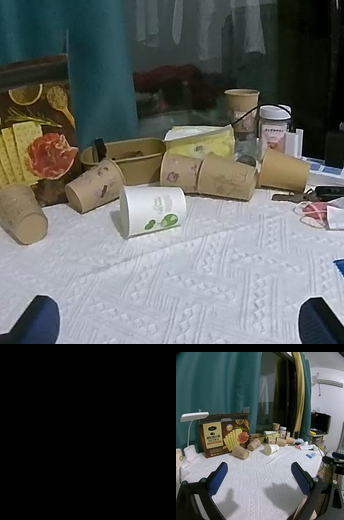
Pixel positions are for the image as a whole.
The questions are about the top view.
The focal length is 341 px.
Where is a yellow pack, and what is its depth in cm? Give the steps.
Location: (202, 142)
Edge pixels: (164, 142), (235, 142)
Apparent span = 235 − 164 = 71 px
Physical span ≈ 12.6 cm
Distance = focal length × physical span / apparent span = 341 × 12.6 / 71 = 60.5 cm
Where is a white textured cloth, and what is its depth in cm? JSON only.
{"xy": [199, 277], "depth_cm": 38.7}
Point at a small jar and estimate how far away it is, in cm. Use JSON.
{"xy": [275, 127], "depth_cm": 65.2}
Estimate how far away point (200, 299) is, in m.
0.35
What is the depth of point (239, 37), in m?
1.30
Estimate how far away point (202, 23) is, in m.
1.13
